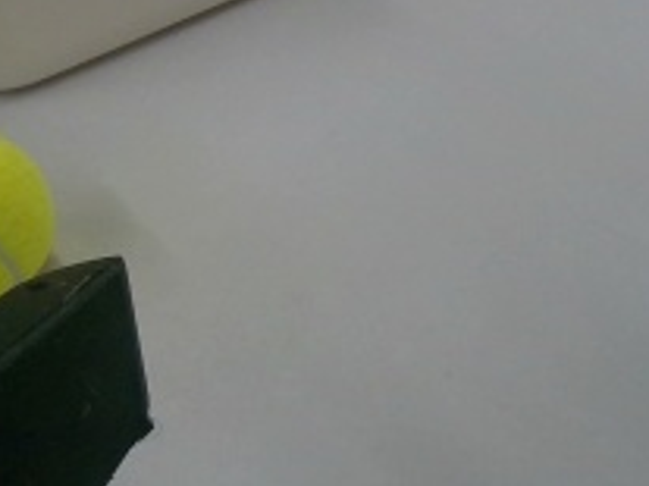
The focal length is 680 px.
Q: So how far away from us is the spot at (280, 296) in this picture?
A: Approximately 245 mm.
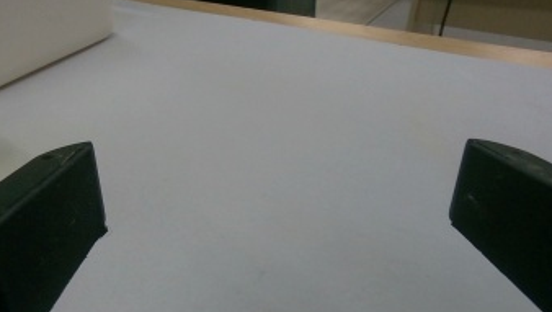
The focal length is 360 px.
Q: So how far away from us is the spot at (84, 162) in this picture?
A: Approximately 79 mm.
